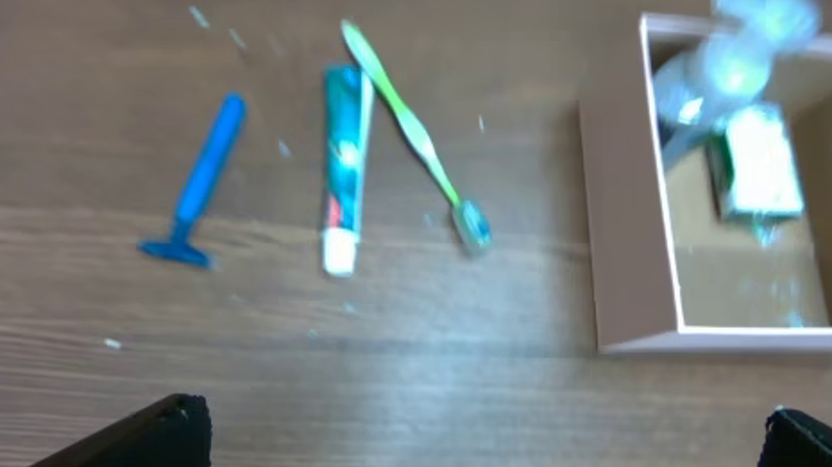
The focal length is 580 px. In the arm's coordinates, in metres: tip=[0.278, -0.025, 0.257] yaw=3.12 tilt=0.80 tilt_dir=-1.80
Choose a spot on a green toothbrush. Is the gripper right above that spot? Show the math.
Green toothbrush: at (469, 219)
Spot straight below the gripper: (382, 421)
Gap right in the picture ≈ 0.046 m
Gap up in the picture ≈ 0.124 m
Picture right, in the arm's axes = (cos(yaw), sin(yaw)) = (cos(3.12), sin(3.12)) = (-1.000, 0.022)
Picture up, in the arm's axes = (-sin(yaw), cos(yaw)) = (-0.022, -1.000)
Move = gap right × picture right + gap up × picture up = 0.046 × (-1.000, 0.022) + 0.124 × (-0.022, -1.000) = (-0.049, -0.123) m
New position = tip + move = (0.278, -0.025) + (-0.049, -0.123) = (0.229, -0.148) m
Length of the move = √((-0.049)² + (-0.123)²) = 0.132 m
Lined up (within 0.02 m)? 0.132 ≥ 0.02, so no
